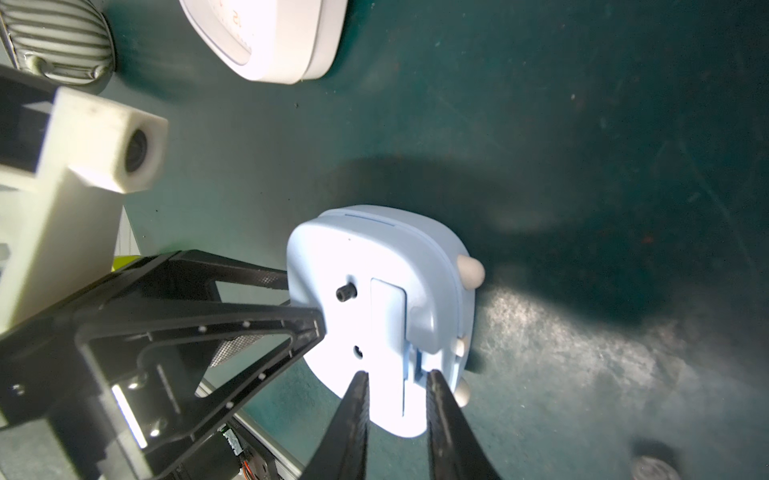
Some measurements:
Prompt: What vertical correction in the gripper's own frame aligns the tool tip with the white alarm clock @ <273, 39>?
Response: Shift 10.6 centimetres up.

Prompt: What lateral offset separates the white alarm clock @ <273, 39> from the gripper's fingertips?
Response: Estimate: 4.8 centimetres to the left.

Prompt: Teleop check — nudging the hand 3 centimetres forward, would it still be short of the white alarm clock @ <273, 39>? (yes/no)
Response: Yes

